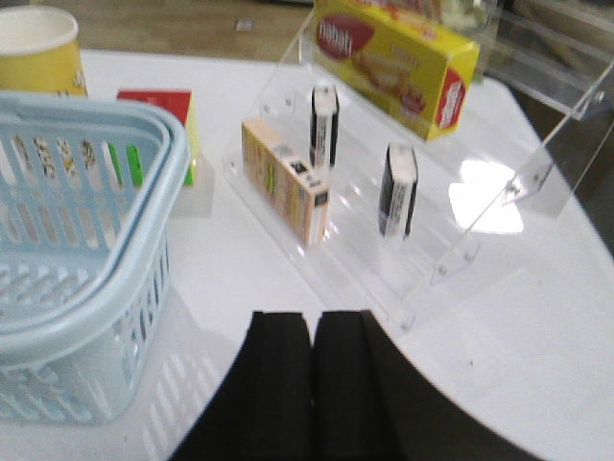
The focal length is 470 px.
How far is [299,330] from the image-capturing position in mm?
103

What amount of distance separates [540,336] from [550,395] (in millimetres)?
61

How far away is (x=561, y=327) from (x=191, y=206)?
42.3 centimetres

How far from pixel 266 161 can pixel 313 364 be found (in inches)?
17.64

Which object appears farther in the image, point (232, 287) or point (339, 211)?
point (339, 211)

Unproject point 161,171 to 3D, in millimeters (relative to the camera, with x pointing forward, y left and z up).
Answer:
(324, 97, 33)

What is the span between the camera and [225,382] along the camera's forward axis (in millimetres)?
86

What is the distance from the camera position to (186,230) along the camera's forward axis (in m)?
0.539

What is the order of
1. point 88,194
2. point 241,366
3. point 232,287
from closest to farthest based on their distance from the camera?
point 241,366, point 88,194, point 232,287

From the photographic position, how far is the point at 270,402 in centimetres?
7.9

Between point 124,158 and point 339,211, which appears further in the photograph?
point 339,211

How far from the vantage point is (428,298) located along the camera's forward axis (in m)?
0.495

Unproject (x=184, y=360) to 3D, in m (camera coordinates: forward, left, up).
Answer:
(0.424, 0.107, -0.126)

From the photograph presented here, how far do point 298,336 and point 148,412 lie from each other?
34.1 cm

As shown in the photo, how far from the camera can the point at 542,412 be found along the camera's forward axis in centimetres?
41.5

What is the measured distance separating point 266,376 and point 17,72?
0.508 meters

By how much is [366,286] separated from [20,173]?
342mm

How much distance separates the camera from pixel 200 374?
0.416 metres

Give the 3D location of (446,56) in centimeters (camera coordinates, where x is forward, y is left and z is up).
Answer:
(38.0, -11.4, 13.0)

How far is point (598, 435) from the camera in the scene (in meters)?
0.403

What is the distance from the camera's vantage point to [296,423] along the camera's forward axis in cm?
7.6

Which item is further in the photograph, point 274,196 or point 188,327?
point 274,196

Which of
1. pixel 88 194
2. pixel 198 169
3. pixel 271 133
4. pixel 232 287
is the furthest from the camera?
pixel 198 169
